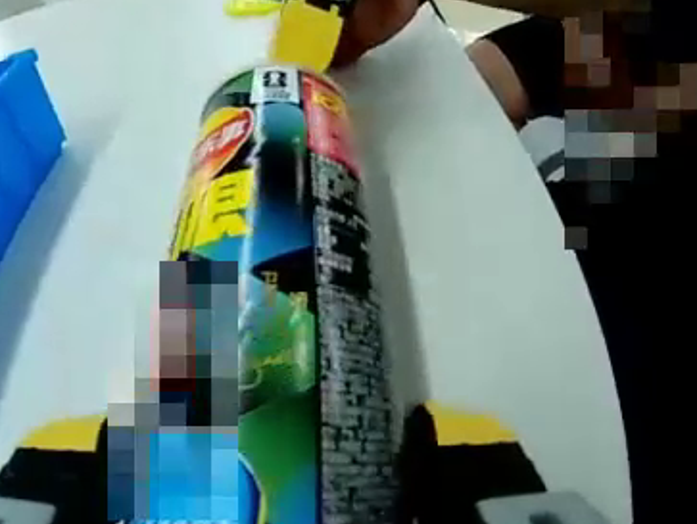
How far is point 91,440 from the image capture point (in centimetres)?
7.5

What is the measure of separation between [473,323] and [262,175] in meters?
0.102

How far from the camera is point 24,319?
0.141m

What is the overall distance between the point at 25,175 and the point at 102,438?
0.187m

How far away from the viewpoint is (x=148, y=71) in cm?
27.8

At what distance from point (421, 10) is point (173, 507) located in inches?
17.70

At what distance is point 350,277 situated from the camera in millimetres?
101

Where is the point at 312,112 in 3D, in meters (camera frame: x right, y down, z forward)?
(-0.011, -0.049, 0.126)

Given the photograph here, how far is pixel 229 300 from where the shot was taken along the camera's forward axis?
0.277 feet

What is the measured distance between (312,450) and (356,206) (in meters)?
0.071

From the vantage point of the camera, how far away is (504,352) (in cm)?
14.9

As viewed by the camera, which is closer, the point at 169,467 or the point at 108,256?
the point at 169,467

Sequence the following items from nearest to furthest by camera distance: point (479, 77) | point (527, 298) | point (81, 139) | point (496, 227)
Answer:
point (527, 298) < point (496, 227) < point (81, 139) < point (479, 77)

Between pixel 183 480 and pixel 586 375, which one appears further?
pixel 586 375

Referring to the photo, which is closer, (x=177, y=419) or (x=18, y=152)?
(x=177, y=419)

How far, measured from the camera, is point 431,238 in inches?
7.12

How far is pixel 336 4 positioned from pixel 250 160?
107mm

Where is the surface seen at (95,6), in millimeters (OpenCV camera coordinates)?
(-377, -397, 441)

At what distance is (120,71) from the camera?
282 millimetres

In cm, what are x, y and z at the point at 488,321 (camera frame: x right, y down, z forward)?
(5.7, 2.5, 15.7)

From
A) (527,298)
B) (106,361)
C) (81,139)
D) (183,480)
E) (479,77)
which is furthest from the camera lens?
(479,77)

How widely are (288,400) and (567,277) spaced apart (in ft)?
0.491

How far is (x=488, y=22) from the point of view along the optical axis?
2.206 metres
